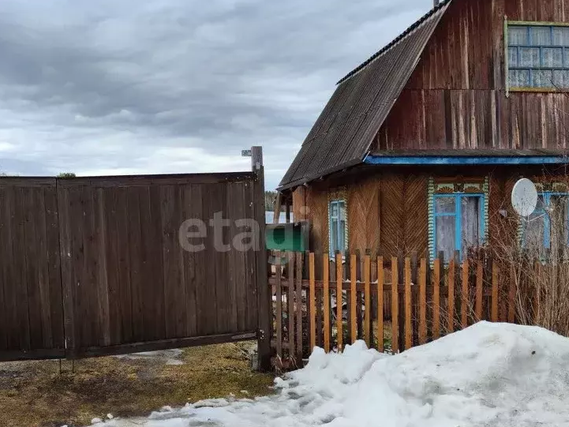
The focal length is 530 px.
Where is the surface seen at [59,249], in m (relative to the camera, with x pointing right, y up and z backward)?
(-2.62, -0.41, -6.02)

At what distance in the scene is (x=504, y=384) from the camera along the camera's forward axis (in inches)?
172

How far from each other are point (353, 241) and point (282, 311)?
251 inches

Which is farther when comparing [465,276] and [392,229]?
[392,229]

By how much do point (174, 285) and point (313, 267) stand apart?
5.51 feet

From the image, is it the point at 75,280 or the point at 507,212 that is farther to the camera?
the point at 507,212

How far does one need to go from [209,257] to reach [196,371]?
1409 millimetres

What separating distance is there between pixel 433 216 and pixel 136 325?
7.18m

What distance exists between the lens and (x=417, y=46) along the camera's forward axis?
445 inches

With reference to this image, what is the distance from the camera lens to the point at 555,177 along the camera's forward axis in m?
11.8

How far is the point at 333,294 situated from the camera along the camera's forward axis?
6522 millimetres

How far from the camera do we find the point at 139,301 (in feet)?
20.3

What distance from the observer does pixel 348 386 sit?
17.2ft

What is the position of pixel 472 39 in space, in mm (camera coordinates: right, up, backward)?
(3823, 3542, -11384)

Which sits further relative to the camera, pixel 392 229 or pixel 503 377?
pixel 392 229

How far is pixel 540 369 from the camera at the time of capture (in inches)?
176

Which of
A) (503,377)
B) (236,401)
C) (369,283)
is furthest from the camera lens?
(369,283)

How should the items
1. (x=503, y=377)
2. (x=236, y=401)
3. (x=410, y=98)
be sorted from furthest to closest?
1. (x=410, y=98)
2. (x=236, y=401)
3. (x=503, y=377)

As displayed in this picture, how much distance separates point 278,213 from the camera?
1919 cm

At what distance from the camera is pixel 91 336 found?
19.8ft

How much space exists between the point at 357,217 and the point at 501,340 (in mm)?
7796

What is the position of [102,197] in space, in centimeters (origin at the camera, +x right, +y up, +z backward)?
(-215, 19, -616)

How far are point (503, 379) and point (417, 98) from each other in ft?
25.2
